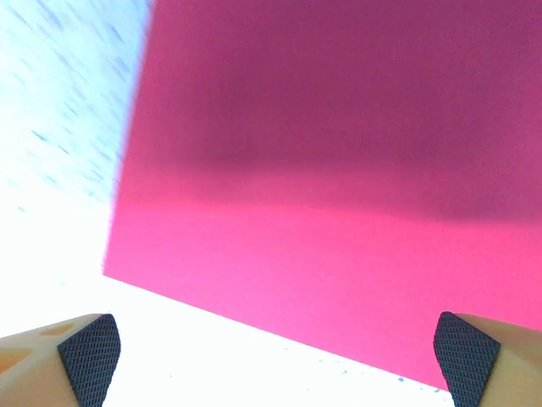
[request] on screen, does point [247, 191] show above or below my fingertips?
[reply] above
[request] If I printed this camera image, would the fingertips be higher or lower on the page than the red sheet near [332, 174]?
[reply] lower
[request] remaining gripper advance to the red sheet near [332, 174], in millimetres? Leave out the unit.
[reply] 51
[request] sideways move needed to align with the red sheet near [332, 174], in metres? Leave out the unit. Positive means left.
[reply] -0.021
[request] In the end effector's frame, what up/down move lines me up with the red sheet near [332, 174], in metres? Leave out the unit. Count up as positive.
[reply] 0.027
